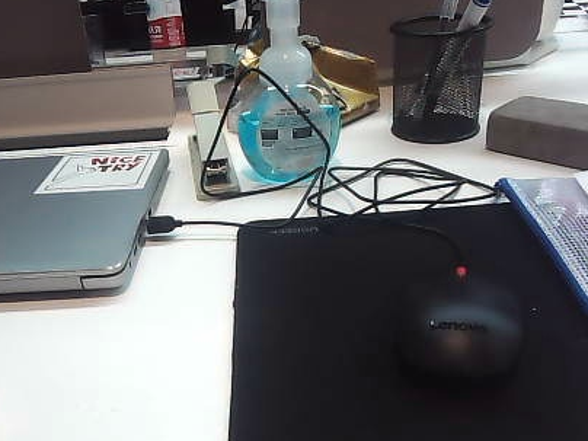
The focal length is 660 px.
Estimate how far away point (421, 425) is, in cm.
30.4
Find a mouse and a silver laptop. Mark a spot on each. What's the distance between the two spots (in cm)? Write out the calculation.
Mouse: pixel (460, 323), depth: about 32.2 cm
Silver laptop: pixel (42, 223), depth: about 48.6 cm
Gap across the image: about 26.2 cm
Depth gap = 48.6 - 32.2 = 16.4 cm
Total distance = sqrt(gap across the image^2 + depth gap^2) = sqrt(26.2^2 + 16.4^2) = 30.9 cm
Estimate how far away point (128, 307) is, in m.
0.42
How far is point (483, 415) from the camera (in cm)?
30.6
